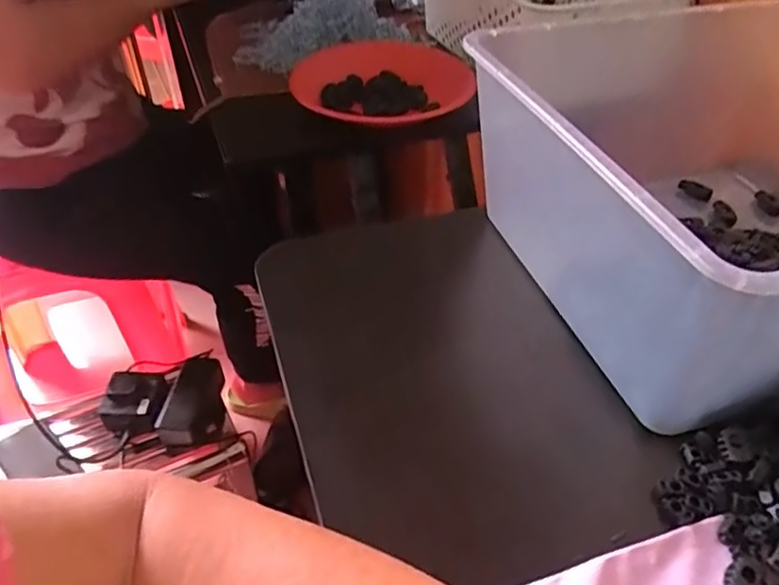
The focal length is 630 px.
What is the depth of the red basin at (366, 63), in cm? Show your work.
Edge pixels: (287, 83), (475, 83)
Physical size ≈ 21.4 cm
Size in pixels = 475 − 287 = 188 px
Distance = focal length × physical size / size in pixels = 630 × 21.4 / 188 = 71.7 cm
